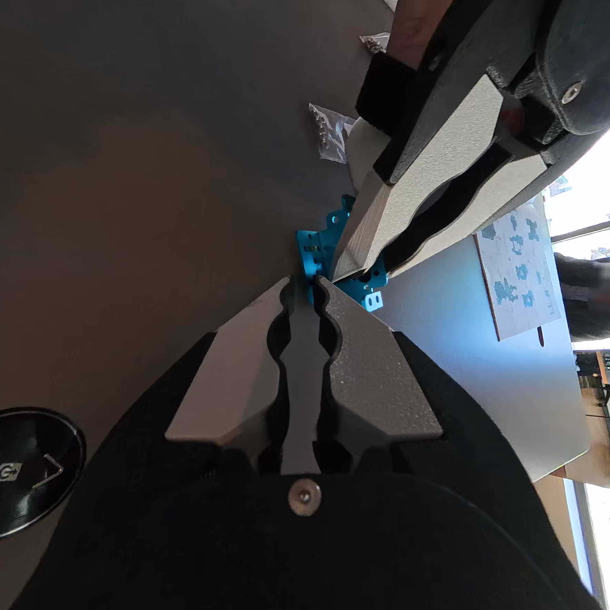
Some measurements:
Input: Tell me the depth offset from the round black socket cover at (23, 475) to point (544, 173). Give it in cm. Answer in a sentence.
Output: Relative to the round black socket cover at (23, 475), point (544, 173) is further back by 3.7cm.
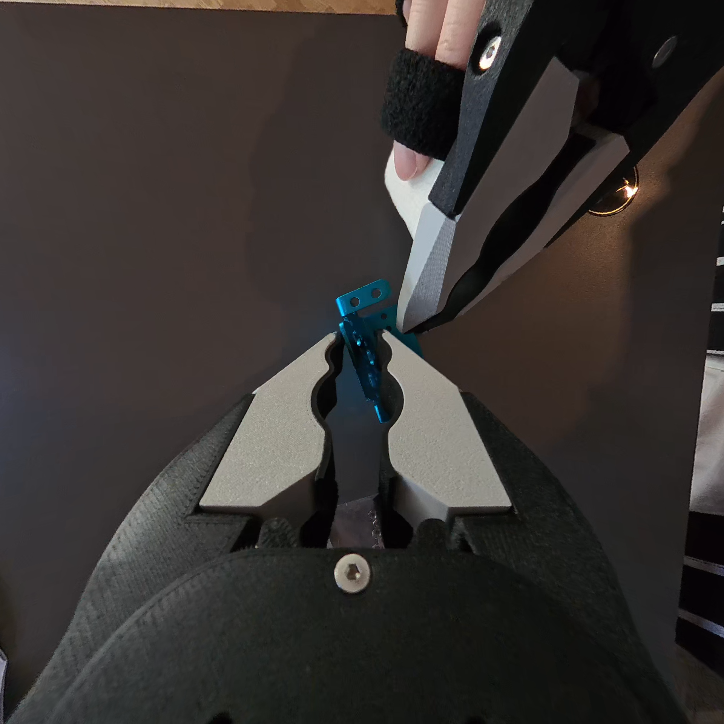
Input: Tell me the depth offset from the black strap at (419, 106) to the small blue metal bracket assembly at (363, 299). Give it in cm. Answer in a sentence.
Output: Relative to the black strap at (419, 106), the small blue metal bracket assembly at (363, 299) is further back by 3.9cm.
